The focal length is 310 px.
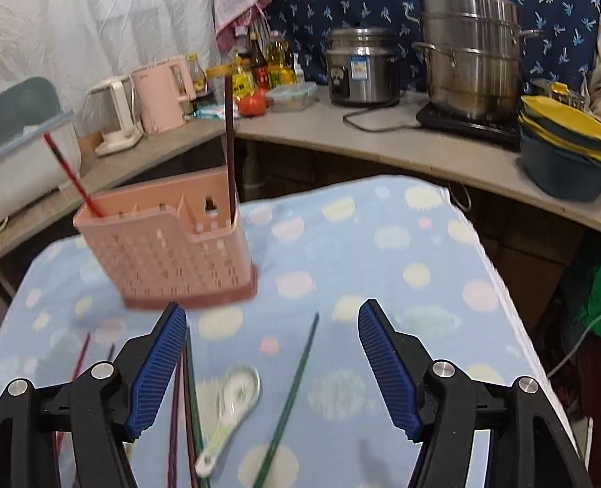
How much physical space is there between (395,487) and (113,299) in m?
0.411

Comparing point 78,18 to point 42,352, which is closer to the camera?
point 42,352

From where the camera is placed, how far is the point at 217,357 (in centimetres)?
31.3

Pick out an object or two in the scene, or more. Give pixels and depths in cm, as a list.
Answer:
- single green chopstick (281,426): 24.7 cm
- grey counter (373,140): 69.4 cm
- tall steel stacked steamer pot (468,53): 54.1 cm
- steel rice cooker (362,64): 82.6 cm

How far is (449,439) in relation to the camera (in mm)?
53

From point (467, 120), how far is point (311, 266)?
577 millimetres

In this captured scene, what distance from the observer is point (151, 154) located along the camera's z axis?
0.733 meters

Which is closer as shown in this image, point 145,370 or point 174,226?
point 145,370

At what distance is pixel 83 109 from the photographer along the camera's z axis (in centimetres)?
79.0

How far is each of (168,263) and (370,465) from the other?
0.282 metres

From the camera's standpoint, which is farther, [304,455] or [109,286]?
[109,286]

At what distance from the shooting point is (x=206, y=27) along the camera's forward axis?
1.022 meters

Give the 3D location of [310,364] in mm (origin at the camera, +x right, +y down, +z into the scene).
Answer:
(11, 118, 295)

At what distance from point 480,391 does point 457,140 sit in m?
0.741

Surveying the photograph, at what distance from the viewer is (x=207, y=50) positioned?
3.532ft

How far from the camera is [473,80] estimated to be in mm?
580

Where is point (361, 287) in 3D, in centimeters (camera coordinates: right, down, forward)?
(7.1, 5.0, 36.2)

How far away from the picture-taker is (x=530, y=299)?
0.687 m
